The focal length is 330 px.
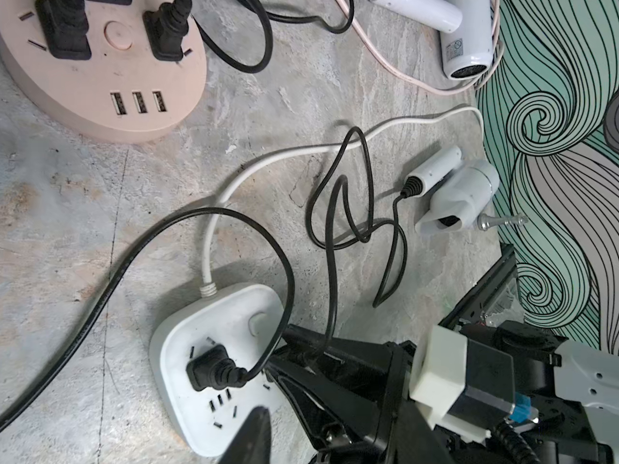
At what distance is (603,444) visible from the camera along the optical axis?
0.22 metres

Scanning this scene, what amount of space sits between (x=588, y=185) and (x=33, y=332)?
30.42 inches

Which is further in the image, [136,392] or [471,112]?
[471,112]

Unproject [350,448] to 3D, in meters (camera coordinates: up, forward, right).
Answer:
(-0.132, 0.210, 0.027)

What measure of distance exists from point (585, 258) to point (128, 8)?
0.77 metres

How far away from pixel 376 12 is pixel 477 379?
16.70 inches

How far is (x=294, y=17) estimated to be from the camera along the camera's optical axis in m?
0.32

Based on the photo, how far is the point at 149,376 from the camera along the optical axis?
0.774 feet

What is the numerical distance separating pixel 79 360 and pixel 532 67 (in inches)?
29.53

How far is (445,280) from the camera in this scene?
1.615 feet

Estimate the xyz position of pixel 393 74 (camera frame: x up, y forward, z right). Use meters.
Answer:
(0.198, 0.429, 0.114)

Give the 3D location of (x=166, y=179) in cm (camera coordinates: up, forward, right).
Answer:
(3.6, 24.8, -10.3)

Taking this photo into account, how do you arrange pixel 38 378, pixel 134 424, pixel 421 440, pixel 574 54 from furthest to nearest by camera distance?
pixel 574 54
pixel 134 424
pixel 38 378
pixel 421 440

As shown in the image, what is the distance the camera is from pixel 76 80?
19.3cm

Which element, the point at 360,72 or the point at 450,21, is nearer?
the point at 360,72

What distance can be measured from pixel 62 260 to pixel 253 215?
0.438 feet

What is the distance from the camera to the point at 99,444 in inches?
8.53

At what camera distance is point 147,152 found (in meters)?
0.24

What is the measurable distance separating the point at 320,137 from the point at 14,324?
272 millimetres

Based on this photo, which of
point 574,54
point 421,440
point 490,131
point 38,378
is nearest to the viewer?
point 421,440

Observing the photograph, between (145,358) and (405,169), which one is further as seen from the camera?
(405,169)

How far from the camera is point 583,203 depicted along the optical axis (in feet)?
1.87

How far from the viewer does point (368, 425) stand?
20.0cm
